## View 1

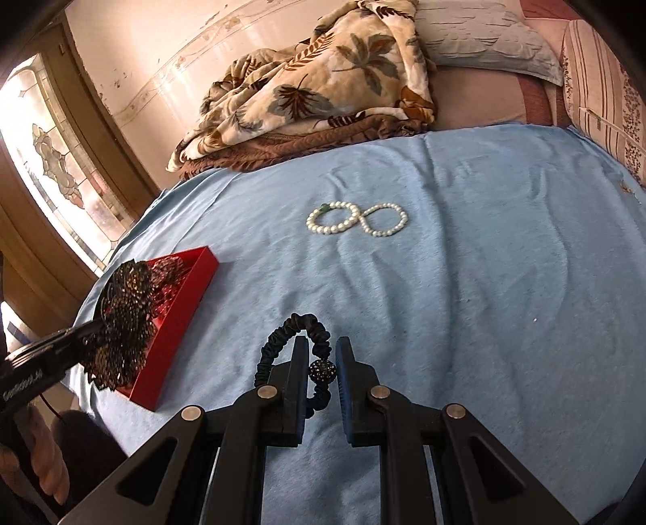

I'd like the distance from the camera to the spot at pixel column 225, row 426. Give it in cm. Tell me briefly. The camera is 6.5cm from the spot at pixel column 225, row 426.
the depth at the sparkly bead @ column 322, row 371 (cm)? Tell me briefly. I'd say 10.9cm.
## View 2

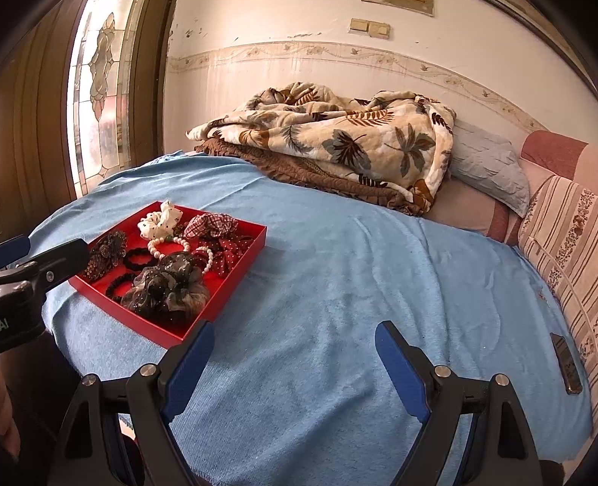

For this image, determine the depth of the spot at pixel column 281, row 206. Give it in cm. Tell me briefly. Roughly 52.6cm.
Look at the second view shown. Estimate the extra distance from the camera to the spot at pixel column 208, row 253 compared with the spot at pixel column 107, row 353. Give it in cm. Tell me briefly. About 13.0cm further away.
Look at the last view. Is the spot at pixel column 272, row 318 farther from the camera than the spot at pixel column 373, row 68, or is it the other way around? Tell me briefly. My answer is the spot at pixel column 373, row 68.
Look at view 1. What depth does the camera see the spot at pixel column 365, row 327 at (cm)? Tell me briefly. Close to 19.9cm.
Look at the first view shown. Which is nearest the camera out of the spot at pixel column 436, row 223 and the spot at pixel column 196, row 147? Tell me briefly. I'd say the spot at pixel column 436, row 223.
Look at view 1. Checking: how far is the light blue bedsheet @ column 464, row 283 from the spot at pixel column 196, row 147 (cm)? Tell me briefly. The distance is about 76.6cm.
